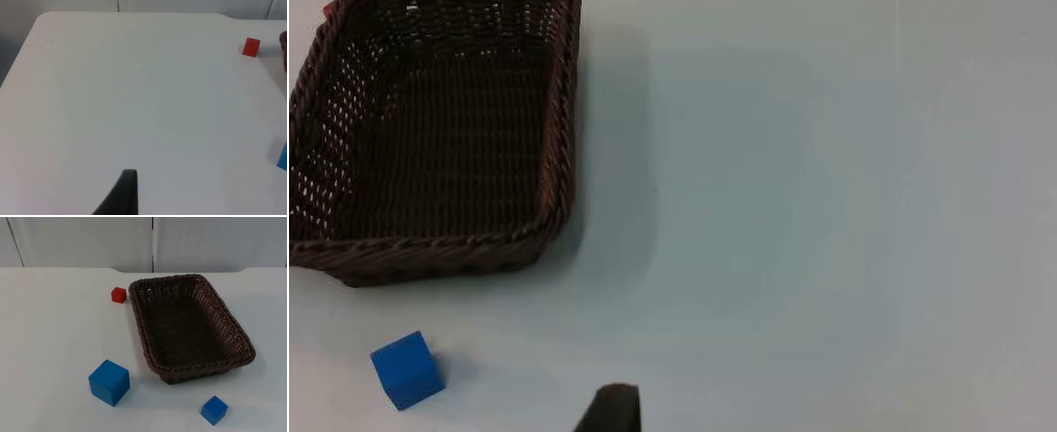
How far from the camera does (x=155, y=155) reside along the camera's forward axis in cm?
45.4

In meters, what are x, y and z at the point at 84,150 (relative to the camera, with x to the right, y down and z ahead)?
(-0.100, 0.064, 0.460)

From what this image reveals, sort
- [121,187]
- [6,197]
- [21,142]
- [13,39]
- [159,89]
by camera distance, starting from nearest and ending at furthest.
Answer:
[121,187], [6,197], [21,142], [159,89], [13,39]

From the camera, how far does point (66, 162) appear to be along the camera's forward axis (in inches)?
17.53

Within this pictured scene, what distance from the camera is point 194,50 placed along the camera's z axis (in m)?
0.638

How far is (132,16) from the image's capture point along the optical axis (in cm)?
73.1

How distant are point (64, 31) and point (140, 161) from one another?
0.415 meters

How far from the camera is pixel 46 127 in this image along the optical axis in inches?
19.30

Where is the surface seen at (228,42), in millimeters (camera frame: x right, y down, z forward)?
(199, -167, 660)

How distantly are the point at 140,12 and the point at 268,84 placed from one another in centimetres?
38.4

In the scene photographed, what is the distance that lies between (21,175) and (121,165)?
6.06 inches

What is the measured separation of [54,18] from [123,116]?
384 millimetres

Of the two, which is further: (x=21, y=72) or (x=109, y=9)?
(x=109, y=9)

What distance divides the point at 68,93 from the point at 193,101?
0.810 feet

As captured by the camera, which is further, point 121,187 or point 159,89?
point 159,89

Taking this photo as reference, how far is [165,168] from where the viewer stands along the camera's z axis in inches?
17.27

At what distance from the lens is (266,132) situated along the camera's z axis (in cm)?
48.5

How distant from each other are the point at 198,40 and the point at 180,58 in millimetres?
84

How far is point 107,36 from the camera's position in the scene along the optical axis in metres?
0.671

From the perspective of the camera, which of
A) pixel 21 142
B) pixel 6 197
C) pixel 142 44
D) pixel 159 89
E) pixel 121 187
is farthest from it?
pixel 142 44

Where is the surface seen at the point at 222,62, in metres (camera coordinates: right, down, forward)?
(0.170, -0.109, 0.609)

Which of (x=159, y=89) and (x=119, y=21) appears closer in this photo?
(x=159, y=89)

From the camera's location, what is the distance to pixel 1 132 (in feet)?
1.586
